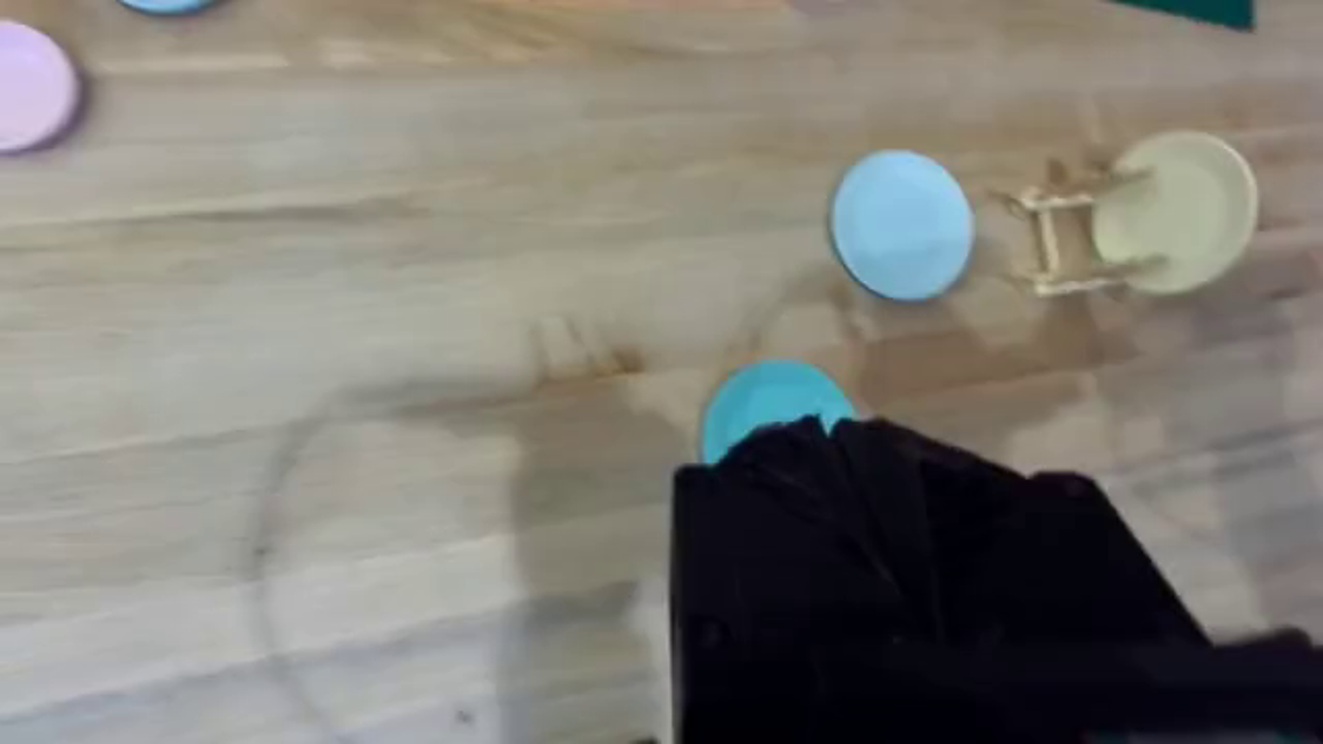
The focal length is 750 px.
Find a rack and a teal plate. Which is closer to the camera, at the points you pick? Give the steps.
Rack: pixel (1059, 228), depth ≈ 60.1 cm
Teal plate: pixel (770, 406), depth ≈ 53.0 cm
Comparison: 53.0 < 60.1
Closer to the camera: teal plate
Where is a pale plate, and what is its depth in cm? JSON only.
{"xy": [902, 224], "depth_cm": 56.6}
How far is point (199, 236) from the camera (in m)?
0.464
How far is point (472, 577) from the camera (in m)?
0.479
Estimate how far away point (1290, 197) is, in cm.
65.8
